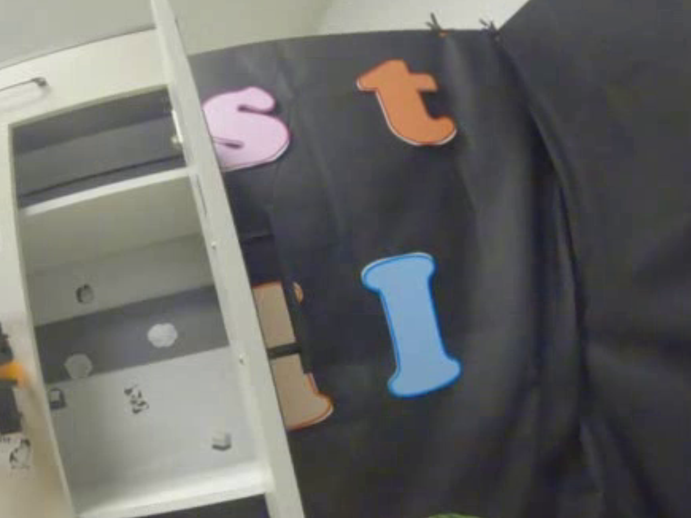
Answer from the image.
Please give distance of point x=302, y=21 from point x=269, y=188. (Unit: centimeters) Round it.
92 centimeters
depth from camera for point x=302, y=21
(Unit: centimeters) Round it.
114 centimeters
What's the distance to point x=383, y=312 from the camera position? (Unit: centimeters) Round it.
43 centimeters
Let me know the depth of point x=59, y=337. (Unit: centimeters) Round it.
33 centimeters
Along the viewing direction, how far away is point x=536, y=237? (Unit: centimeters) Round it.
45 centimeters
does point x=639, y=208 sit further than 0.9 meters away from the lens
no
